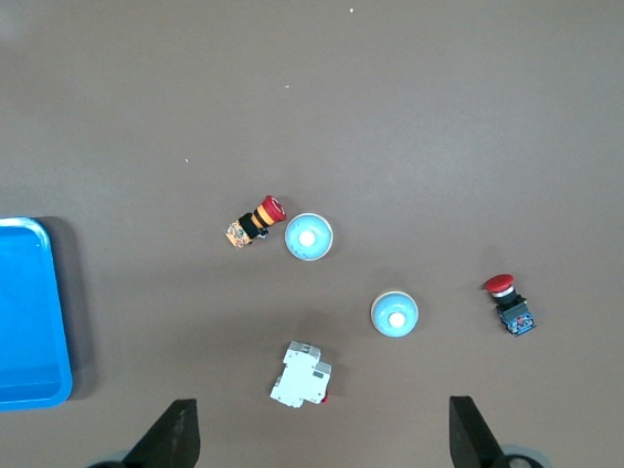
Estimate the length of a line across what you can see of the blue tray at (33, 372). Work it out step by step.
Actual span ≈ 25.6 cm
Edges: (33, 221), (33, 407)
Span in pixels = 407 - 221 = 186 px
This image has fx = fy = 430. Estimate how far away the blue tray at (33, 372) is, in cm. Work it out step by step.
Depth = focal length * actual span / span in pixels = 430 * 25.6 / 186 = 59.2 cm
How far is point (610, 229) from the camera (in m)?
0.572
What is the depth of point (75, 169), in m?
0.576
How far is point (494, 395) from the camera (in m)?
0.602
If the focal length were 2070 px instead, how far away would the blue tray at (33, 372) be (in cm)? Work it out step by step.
Depth = focal length * actual span / span in pixels = 2070 * 25.6 / 186 = 284.9 cm
